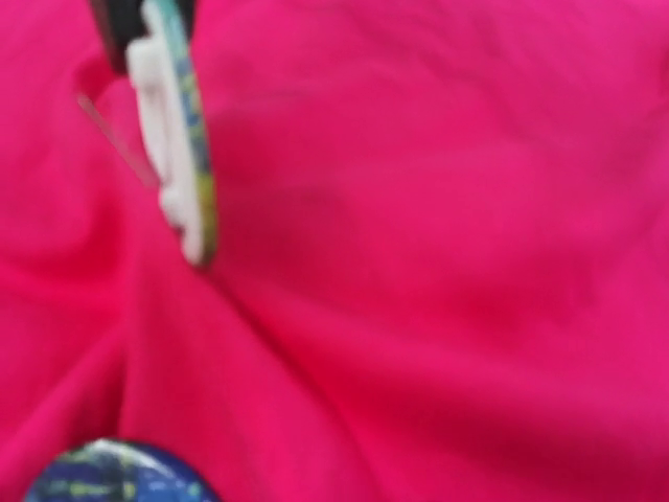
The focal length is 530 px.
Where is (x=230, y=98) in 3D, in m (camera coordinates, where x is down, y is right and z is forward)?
(-0.052, -0.034, 0.178)

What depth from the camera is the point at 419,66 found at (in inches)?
7.72

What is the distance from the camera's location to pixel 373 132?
17.0 centimetres

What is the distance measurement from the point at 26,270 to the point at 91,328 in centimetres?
3.0

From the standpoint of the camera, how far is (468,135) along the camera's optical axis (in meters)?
0.173

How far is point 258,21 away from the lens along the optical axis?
0.210m

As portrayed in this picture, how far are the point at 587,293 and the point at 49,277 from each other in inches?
5.68

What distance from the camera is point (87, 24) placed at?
20.7cm

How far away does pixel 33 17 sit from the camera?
21.3 centimetres

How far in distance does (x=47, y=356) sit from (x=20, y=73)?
0.129 metres

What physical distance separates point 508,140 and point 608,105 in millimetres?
58

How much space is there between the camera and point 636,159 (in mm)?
168

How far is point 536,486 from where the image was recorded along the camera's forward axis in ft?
0.327

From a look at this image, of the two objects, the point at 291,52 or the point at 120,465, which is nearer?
the point at 120,465

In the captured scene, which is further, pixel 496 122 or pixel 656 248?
pixel 496 122

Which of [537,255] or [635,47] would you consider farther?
[635,47]

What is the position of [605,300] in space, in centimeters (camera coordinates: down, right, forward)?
(1.3, 7.5, 13.5)
